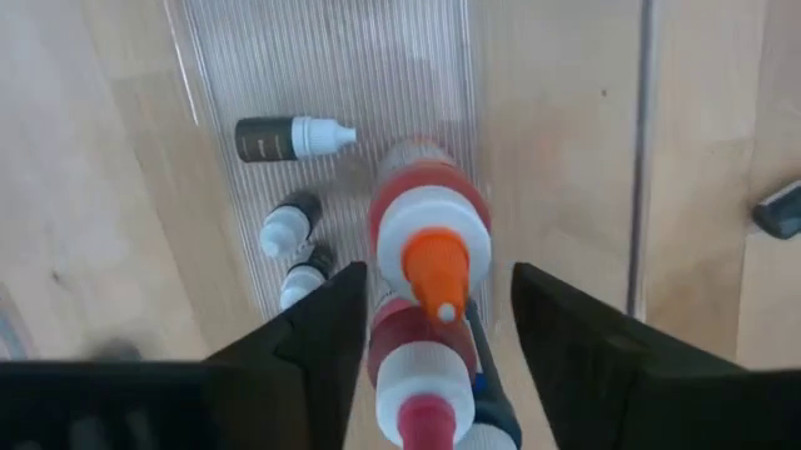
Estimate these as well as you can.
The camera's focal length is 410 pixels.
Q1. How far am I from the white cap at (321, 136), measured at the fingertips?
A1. 0.088 m

